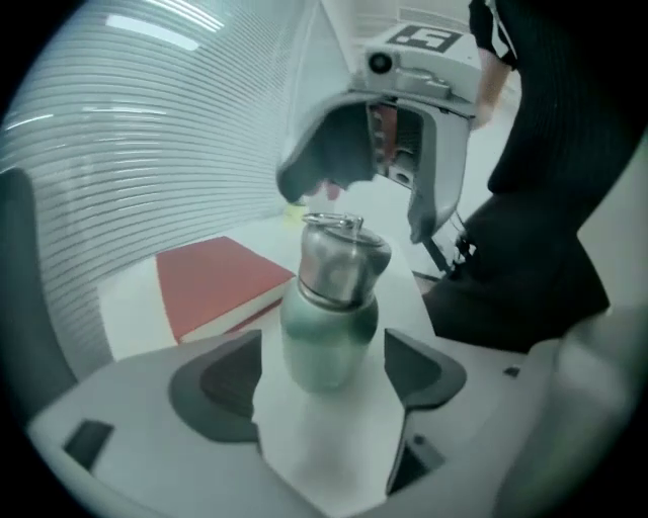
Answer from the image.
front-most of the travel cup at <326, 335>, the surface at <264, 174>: The travel cup at <326, 335>.
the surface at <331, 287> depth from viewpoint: 77 millimetres.
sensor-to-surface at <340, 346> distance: 83 millimetres.
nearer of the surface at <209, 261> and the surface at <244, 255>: The surface at <209, 261>.
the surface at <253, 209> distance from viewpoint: 593 millimetres.
